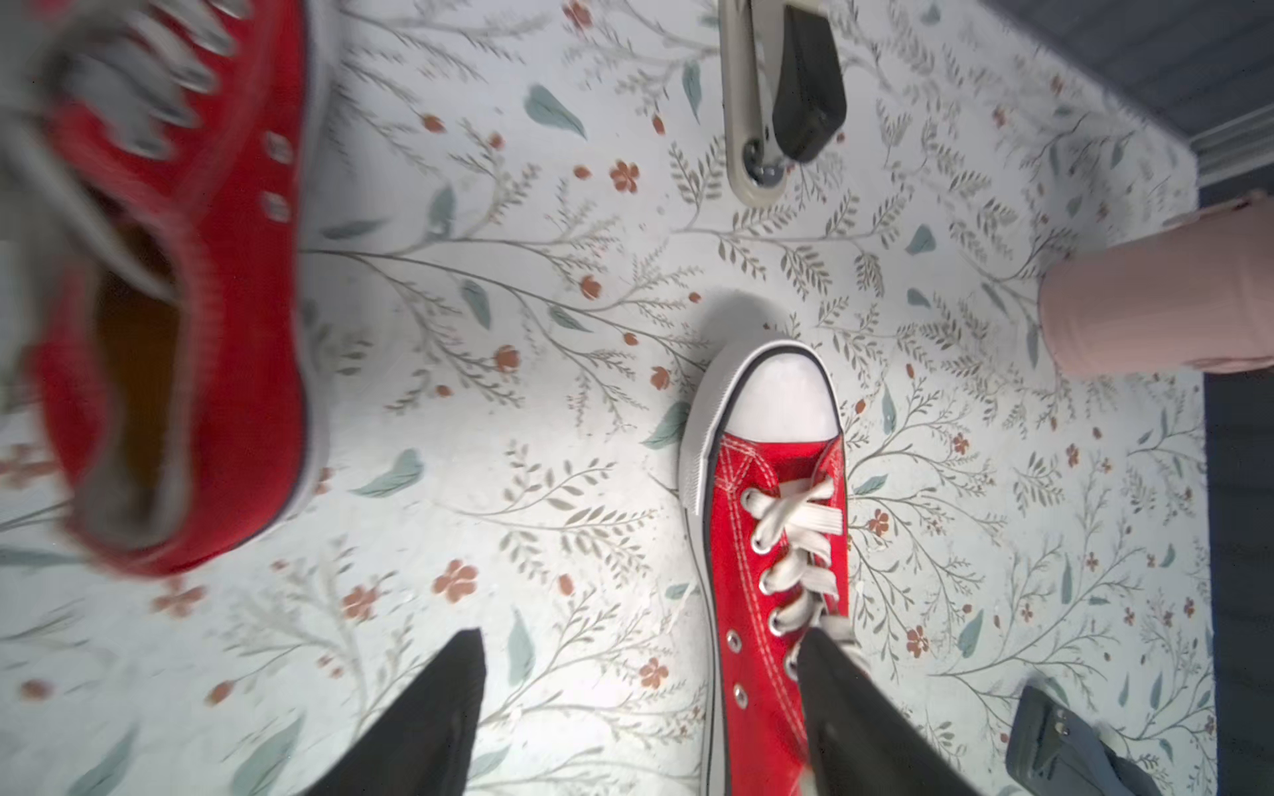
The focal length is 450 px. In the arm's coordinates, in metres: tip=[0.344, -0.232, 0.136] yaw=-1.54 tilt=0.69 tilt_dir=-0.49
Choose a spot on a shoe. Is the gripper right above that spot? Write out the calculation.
Shoe: at (763, 446)
Where the gripper would land: (537, 545)
Error right in the picture ≈ 0.090 m
Error up in the picture ≈ 0.042 m
Picture right, in the arm's axes = (cos(yaw), sin(yaw)) = (cos(-1.54), sin(-1.54)) = (0.031, -1.000)
Picture up, in the arm's axes = (-sin(yaw), cos(yaw)) = (1.000, 0.031)
Move = error right × picture right + error up × picture up = 0.090 × (0.031, -1.000) + 0.042 × (1.000, 0.031) = (0.045, -0.089) m
Target = tip + move = (0.344, -0.232) + (0.045, -0.089) = (0.389, -0.321) m
Length of the move = √(0.045² + (-0.089)²) = 0.100 m
Lined up (within 0.02 m)? 0.100 ≥ 0.02, so no
